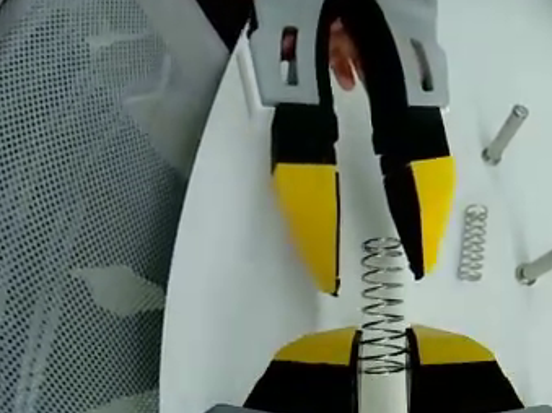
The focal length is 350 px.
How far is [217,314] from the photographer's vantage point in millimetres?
201

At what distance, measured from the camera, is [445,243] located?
20.2cm

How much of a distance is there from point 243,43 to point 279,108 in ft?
0.78

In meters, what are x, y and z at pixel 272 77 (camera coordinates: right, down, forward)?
(-0.003, -0.046, 0.120)

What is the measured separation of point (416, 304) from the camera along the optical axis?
7.38 inches

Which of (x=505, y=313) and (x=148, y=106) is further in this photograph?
(x=148, y=106)

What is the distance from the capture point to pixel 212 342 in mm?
193

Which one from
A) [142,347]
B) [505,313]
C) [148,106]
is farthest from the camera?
[148,106]

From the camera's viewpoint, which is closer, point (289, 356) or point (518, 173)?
point (289, 356)

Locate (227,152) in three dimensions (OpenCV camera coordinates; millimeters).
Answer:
(-37, -40, 255)

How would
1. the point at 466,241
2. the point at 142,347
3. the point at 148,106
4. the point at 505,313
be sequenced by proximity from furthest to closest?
the point at 148,106 → the point at 142,347 → the point at 466,241 → the point at 505,313

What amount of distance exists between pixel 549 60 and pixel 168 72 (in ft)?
1.33

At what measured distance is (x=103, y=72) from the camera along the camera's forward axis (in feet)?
0.69

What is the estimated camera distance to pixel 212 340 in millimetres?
194

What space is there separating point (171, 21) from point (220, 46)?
65 mm

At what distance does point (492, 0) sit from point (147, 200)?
48.2cm

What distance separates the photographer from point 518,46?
29.3 cm

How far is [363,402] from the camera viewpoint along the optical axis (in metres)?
0.17

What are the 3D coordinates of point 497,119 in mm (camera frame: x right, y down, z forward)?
(186, -75, 244)

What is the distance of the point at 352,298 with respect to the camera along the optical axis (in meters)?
0.20

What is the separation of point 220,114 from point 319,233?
0.615ft

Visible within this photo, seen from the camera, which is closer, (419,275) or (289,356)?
(289,356)

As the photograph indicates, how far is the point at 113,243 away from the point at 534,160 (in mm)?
327
